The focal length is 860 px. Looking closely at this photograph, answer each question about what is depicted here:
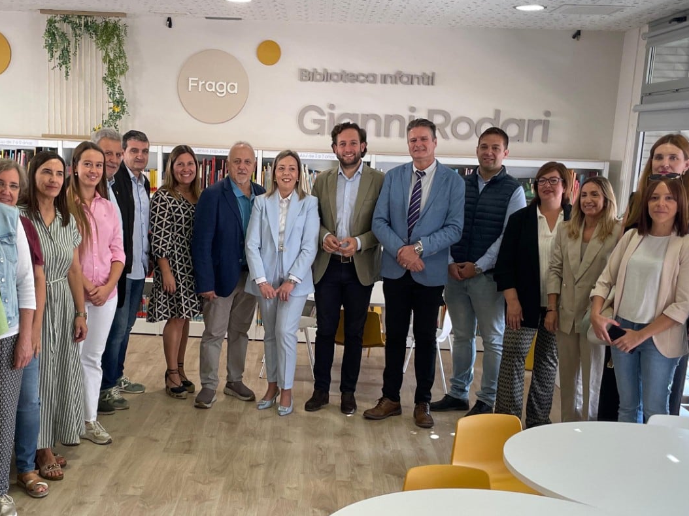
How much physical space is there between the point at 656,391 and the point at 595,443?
1.34m

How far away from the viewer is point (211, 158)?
24.9 feet

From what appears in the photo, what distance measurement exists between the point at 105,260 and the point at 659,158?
2787 mm

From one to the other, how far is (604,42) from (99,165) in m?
5.20

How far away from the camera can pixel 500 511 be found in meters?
2.40

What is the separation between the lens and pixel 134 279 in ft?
17.1

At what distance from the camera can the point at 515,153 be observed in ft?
26.1

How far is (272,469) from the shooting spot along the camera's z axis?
14.9ft

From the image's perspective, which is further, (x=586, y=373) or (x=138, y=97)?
(x=138, y=97)

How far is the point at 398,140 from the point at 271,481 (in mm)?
4255

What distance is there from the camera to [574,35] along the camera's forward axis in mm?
7818

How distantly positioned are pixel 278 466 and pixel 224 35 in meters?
4.48

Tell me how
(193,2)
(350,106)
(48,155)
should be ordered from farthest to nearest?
(350,106), (193,2), (48,155)

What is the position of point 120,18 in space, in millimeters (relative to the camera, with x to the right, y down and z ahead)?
(-1971, -2096, 7535)

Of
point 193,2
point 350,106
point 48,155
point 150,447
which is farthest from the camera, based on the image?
point 350,106

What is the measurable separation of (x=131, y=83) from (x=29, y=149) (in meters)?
1.10

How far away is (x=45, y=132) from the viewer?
7599 mm

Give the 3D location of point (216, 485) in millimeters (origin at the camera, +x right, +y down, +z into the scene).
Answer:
(-654, 1168, 4279)

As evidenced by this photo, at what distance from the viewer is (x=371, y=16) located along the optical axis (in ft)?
23.3

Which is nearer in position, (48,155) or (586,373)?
(48,155)

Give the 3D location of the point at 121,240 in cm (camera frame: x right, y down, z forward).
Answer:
(-120, -9, 451)

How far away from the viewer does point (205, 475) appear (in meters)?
4.40

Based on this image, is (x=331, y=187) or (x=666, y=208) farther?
(x=331, y=187)
